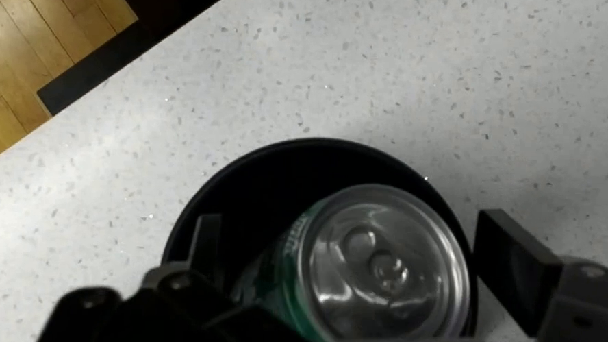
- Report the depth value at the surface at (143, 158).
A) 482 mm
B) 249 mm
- B) 249 mm
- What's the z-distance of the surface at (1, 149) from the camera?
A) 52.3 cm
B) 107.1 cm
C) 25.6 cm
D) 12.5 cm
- B) 107.1 cm
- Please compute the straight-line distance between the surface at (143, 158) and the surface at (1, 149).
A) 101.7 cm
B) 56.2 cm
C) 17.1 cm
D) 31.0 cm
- A) 101.7 cm
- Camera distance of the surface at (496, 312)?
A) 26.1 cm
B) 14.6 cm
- A) 26.1 cm
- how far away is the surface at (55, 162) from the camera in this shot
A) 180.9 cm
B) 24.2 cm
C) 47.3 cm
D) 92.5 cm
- B) 24.2 cm
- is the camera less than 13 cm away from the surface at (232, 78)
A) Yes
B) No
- B) No
